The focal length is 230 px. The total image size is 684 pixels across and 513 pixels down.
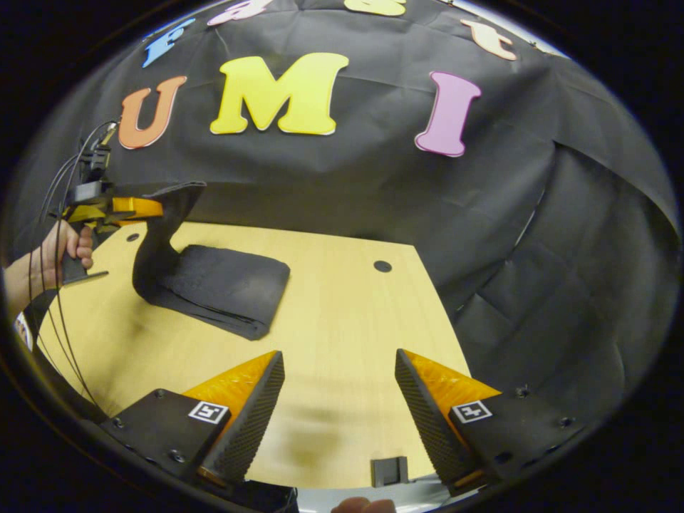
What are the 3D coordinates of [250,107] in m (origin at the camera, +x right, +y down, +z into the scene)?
(-0.248, -0.466, 0.461)

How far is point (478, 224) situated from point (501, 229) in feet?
0.353

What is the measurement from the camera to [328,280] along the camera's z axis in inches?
22.82

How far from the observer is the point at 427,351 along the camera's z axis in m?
0.430

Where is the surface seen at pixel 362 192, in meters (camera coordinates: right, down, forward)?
(0.059, -0.212, 0.639)

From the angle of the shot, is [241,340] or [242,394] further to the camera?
[241,340]

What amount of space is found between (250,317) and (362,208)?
0.472 meters

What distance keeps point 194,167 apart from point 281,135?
0.312 meters

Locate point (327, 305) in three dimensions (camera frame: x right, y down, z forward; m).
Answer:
(-0.033, 0.126, 0.509)

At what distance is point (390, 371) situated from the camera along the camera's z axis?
382 millimetres

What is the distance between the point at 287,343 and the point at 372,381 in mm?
184

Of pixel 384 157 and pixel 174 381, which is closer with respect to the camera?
pixel 174 381

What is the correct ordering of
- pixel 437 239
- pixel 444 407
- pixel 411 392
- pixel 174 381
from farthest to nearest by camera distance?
pixel 437 239 > pixel 174 381 > pixel 411 392 > pixel 444 407

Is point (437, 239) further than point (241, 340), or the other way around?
point (437, 239)

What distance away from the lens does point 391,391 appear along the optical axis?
1.133 feet

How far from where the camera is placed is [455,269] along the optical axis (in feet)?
2.665

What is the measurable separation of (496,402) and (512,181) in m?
0.782

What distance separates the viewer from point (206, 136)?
1.657 ft

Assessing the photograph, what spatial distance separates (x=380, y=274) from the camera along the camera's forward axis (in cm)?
63.3

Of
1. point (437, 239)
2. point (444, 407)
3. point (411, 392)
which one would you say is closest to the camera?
point (444, 407)

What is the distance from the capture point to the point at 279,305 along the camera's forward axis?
0.484 meters

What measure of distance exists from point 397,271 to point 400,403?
16.63 inches

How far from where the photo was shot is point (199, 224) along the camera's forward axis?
70.7 centimetres
